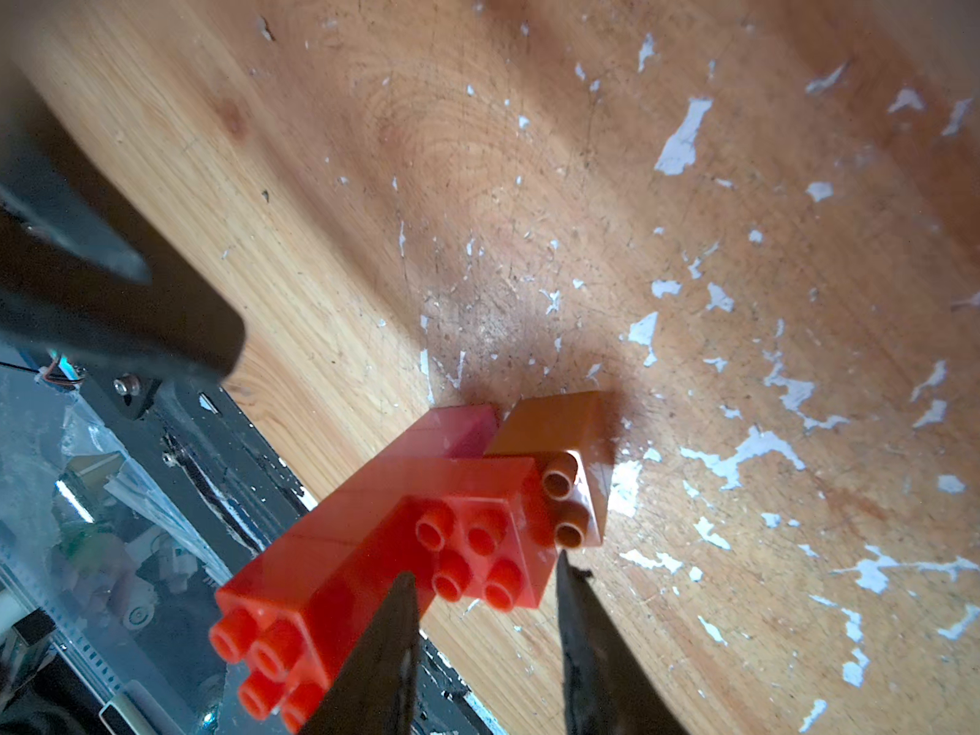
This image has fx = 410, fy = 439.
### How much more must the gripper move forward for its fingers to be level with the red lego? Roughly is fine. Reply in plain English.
That'd be 18 mm.

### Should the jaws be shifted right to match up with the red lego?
No

